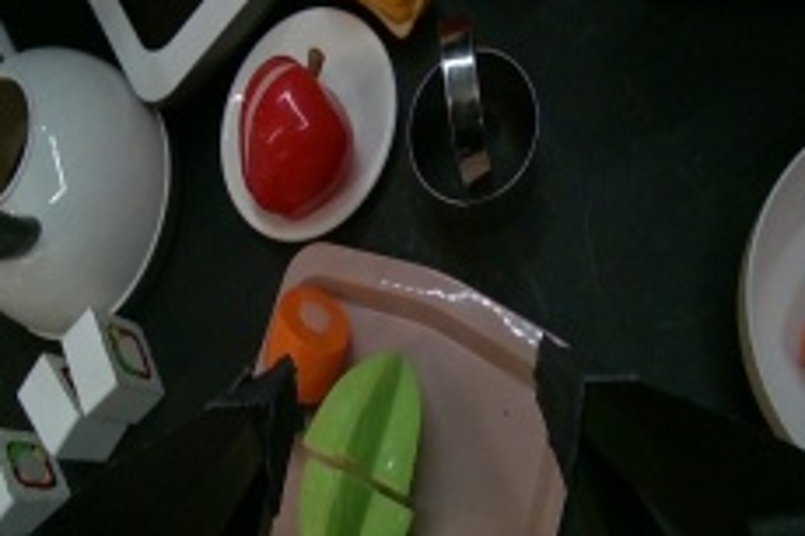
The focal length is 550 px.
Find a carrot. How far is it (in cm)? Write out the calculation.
Pixel: (309, 327)
Edge pixels: (271, 333), (344, 357)
Span in the image = √((344 - 271)² + (357 - 333)²) = 77 px
Actual span ≈ 3.5 cm
Depth = focal length × actual span / span in the image = 550 × 3.5 / 77 = 25.0 cm
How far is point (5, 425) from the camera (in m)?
0.338
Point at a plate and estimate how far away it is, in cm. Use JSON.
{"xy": [358, 71], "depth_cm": 30.0}
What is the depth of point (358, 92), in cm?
29.8
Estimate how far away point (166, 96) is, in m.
0.299
